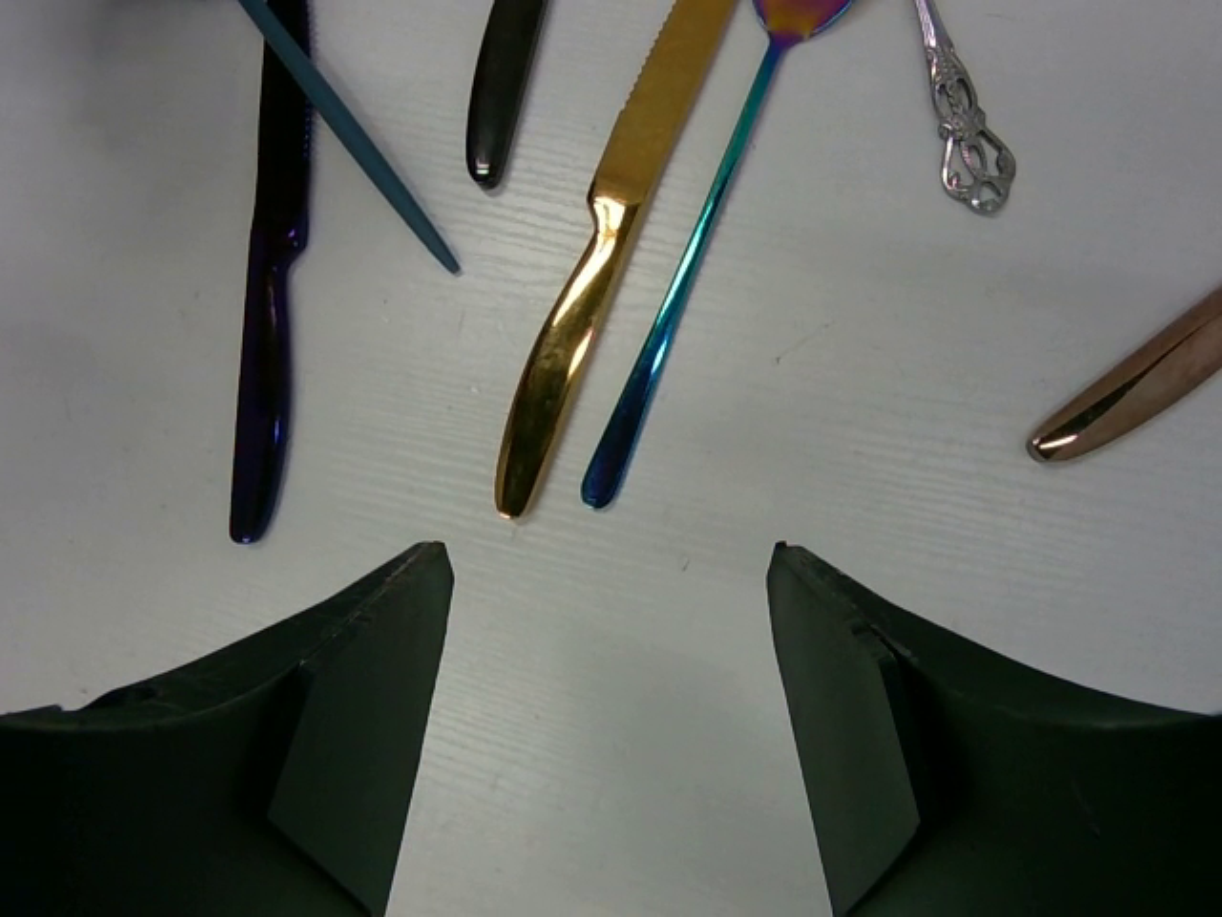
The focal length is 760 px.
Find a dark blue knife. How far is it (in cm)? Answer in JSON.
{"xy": [281, 186], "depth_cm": 25.2}
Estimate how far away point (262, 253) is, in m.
0.252
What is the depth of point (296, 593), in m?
0.250
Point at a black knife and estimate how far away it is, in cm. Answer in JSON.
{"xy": [516, 48], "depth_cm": 23.8}
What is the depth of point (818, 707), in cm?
11.3
